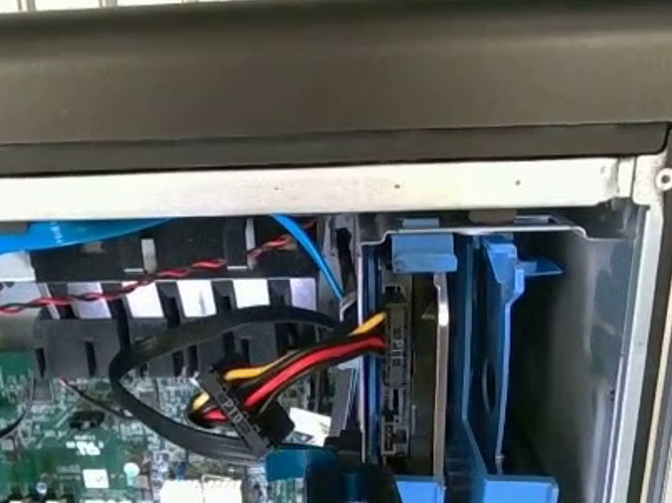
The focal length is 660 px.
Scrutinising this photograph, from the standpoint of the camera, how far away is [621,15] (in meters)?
0.152

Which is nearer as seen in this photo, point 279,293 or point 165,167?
point 165,167

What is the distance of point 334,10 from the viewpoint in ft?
0.505

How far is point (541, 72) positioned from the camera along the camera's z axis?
15.2cm

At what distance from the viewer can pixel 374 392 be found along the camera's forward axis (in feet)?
0.641

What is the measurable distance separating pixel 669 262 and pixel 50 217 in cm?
15.2

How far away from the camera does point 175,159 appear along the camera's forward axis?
0.157m

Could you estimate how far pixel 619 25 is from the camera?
0.498ft

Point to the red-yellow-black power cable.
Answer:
(300, 370)

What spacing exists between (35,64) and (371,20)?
78mm

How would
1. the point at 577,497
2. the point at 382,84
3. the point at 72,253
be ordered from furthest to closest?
the point at 72,253 > the point at 577,497 > the point at 382,84

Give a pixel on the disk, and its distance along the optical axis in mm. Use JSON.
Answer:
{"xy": [407, 382], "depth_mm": 191}

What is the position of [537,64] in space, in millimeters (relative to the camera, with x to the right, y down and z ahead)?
(45, -41, 152)

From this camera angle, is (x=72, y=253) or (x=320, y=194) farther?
(x=72, y=253)

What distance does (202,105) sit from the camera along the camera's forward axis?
15.3 cm

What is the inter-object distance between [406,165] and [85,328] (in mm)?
154

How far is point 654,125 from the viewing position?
0.506 feet

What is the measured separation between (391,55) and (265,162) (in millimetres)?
37

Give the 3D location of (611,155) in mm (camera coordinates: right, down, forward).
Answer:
(63, -22, 157)
